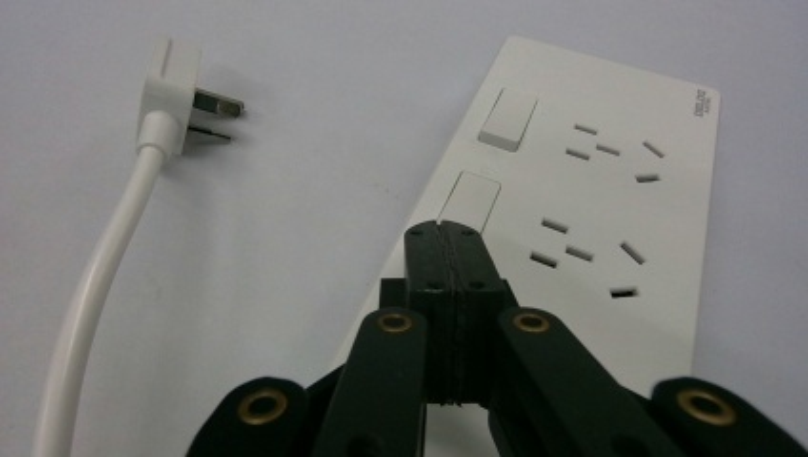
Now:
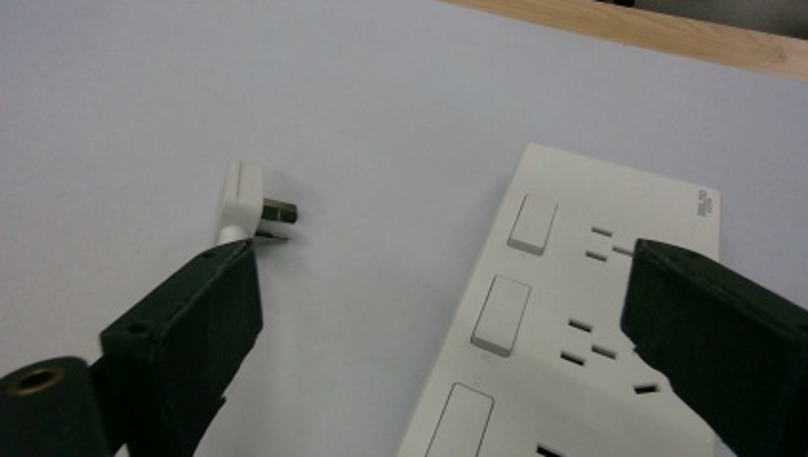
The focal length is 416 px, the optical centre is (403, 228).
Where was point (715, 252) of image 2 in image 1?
[710, 153]
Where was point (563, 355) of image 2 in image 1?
[533, 256]
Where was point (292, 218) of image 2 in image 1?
[234, 111]
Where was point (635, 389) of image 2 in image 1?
[611, 293]
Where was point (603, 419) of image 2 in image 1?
[573, 324]
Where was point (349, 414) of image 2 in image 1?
[290, 323]
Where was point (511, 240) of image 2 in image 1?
[483, 134]
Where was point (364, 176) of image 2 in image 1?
[323, 74]
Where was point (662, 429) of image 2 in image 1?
[638, 334]
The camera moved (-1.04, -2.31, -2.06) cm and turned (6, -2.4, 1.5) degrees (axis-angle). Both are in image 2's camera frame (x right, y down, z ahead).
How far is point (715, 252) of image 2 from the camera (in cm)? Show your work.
In image 1: (710, 153)
Lens distortion: small
Without the rotation = (710, 153) rotated by (-6, 2.4, -1.5) degrees = (731, 187)
Disparity in y = 187 - 252 = -65 px
Pixels from centre = 187 - 228 = -41 px
Depth = (focal length * move down - pixels from centre * move ahead) / disparity = (416 * (-2.31) - (-41) * (-2.06)) / (-65) = (-960.96 - 84.46) / (-65) = -1045.42 / (-65) = 16.1 cm
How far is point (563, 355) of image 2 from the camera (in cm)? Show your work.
In image 1: (533, 256)
Lens distortion: small
Without the rotation = (533, 256) rotated by (-6, 2.4, -1.5) degrees = (555, 297)
Disparity in y = 297 - 355 = -58 px
Pixels from centre = 297 - 228 = 69 px
Depth = (focal length * move down - pixels from centre * move ahead) / disparity = (416 * (-2.31) - 69 * (-2.06)) / (-58) = (-960.96 - (-142.14)) / (-58) = -818.82 / (-58) = 14.1 cm
